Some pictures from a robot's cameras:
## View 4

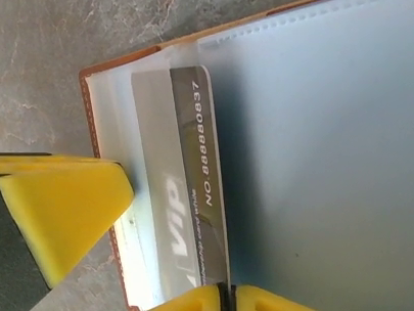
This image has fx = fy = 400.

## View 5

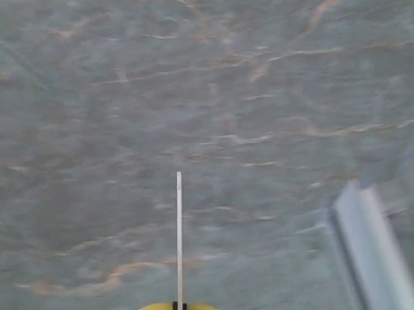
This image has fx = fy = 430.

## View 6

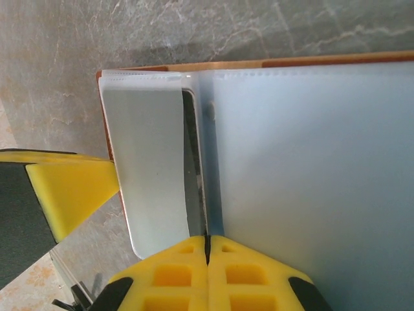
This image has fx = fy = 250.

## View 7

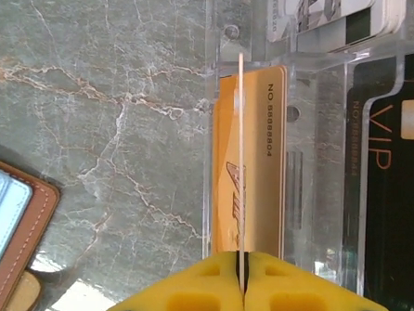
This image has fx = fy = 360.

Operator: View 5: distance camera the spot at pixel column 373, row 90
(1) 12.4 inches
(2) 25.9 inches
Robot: 1
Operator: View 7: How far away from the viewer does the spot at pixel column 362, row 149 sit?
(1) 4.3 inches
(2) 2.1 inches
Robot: 1
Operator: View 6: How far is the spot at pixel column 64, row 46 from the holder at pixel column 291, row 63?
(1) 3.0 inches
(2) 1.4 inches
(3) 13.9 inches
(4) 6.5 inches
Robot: 4
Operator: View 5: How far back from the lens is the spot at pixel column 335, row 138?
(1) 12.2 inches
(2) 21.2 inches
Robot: 1
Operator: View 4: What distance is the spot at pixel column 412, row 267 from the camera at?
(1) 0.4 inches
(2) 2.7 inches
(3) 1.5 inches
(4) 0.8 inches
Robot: 2
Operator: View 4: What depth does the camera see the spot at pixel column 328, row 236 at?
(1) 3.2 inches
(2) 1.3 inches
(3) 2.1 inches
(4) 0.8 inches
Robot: 1
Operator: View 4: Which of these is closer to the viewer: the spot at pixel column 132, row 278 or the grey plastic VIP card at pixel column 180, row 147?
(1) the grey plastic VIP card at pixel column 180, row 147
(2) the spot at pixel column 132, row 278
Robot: 1
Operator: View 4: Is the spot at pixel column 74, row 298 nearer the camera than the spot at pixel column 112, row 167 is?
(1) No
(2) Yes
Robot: 1
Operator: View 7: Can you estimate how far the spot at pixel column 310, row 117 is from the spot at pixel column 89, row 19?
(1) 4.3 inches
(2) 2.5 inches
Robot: 1
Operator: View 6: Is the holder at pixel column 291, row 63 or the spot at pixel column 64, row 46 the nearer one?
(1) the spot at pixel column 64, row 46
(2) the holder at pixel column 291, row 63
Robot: 2
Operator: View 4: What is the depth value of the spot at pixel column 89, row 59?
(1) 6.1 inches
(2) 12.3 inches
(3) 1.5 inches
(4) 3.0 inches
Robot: 1
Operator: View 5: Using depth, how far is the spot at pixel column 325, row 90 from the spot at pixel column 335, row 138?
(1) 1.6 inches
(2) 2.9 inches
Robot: 1
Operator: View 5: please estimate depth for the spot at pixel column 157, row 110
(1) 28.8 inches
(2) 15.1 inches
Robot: 2
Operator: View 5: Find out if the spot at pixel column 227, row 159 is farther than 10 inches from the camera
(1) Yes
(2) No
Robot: 1
